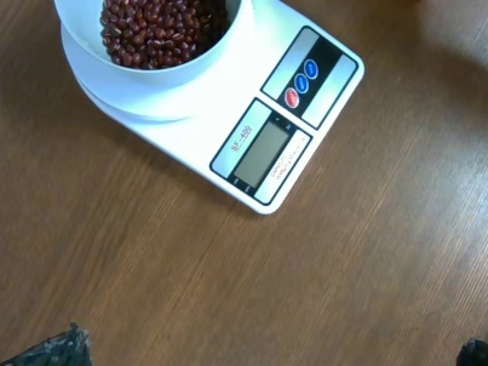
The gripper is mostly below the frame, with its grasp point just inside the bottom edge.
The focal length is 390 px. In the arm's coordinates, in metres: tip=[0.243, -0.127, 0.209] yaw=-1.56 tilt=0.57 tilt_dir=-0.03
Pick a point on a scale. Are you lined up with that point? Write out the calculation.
Scale: at (242, 121)
Where the gripper would land: (270, 293)
Error right in the image ≈ -0.023 m
Error up in the image ≈ 0.132 m
Image right, in the arm's axes = (cos(yaw), sin(yaw)) = (cos(-1.56), sin(-1.56)) = (0.011, -1.000)
Image up, in the arm's axes = (-sin(yaw), cos(yaw)) = (1.000, 0.011)
Move = error right · image right + error up · image up = -0.023 · (0.011, -1.000) + 0.132 · (1.000, 0.011) = (0.132, 0.024) m
Goal = tip + move = (0.243, -0.127) + (0.132, 0.024) = (0.375, -0.103) m
Length of the move = √(0.132² + 0.024²) = 0.134 m
Lined up (within 0.02 m)? 0.134 ≥ 0.02, so no
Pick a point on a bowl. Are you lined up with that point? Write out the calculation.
Bowl: at (80, 17)
Where the gripper would land: (270, 293)
Error right in the image ≈ -0.129 m
Error up in the image ≈ 0.184 m
Image right, in the arm's axes = (cos(yaw), sin(yaw)) = (cos(-1.56), sin(-1.56)) = (0.011, -1.000)
Image up, in the arm's axes = (-sin(yaw), cos(yaw)) = (1.000, 0.011)
Move = error right · image right + error up · image up = -0.129 · (0.011, -1.000) + 0.184 · (1.000, 0.011) = (0.183, 0.131) m
Goal = tip + move = (0.243, -0.127) + (0.183, 0.131) = (0.426, 0.004) m
Length of the move = √(0.183² + 0.131²) = 0.225 m
Lined up (within 0.02 m)? 0.225 ≥ 0.02, so no
